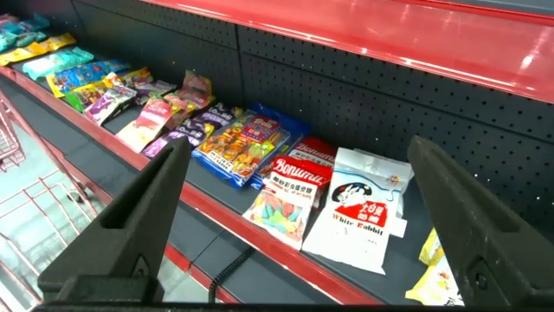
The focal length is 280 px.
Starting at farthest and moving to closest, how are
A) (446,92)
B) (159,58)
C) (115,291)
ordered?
(159,58) → (446,92) → (115,291)

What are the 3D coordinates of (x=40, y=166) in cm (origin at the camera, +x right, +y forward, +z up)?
(-105.6, 126.3, -4.2)

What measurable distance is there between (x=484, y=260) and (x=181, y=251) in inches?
38.94

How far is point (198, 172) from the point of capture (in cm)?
63.8

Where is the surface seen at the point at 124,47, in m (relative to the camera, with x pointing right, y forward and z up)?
(-0.554, 1.026, 0.398)

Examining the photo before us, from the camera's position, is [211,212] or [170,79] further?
[170,79]

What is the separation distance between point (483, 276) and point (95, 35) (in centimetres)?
135.8

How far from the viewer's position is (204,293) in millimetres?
948

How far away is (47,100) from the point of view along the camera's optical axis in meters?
0.912

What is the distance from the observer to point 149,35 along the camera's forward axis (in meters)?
0.890

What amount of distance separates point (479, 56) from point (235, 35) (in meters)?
0.612

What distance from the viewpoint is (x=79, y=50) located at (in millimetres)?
1091

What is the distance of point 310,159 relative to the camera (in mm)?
626

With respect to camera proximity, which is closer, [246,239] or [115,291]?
[115,291]

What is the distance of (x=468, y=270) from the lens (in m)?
0.087

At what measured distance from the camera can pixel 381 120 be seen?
1.962 ft

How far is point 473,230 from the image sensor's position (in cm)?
8.4

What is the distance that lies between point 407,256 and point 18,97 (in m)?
2.074

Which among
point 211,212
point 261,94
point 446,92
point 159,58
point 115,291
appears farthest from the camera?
point 159,58

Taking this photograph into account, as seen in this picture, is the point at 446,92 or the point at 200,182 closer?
the point at 446,92

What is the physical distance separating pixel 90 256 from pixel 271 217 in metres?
0.481

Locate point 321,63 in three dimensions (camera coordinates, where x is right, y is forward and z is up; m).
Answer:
(0.093, 0.596, 0.195)

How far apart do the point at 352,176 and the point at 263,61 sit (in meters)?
0.346
